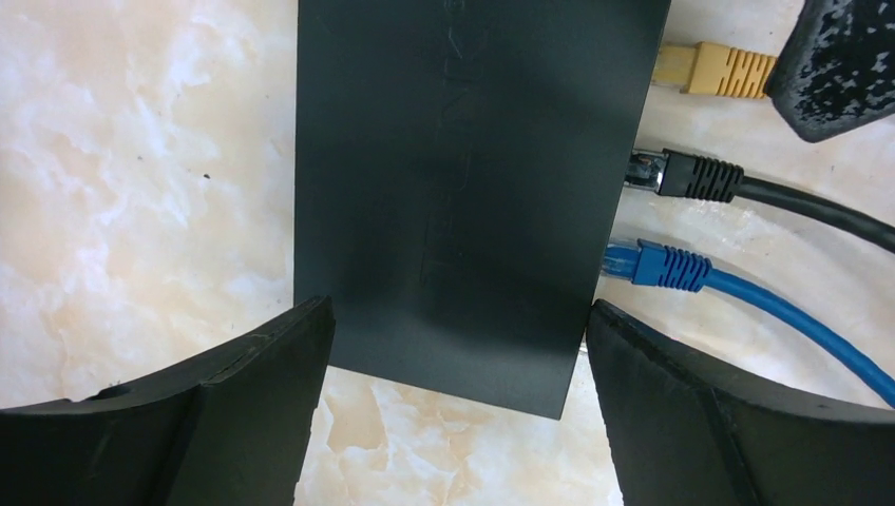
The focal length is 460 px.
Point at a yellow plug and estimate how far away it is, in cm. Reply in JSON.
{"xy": [709, 69], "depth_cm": 12.0}
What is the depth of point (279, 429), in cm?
10.6
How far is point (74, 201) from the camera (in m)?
0.20
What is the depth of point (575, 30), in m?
0.12
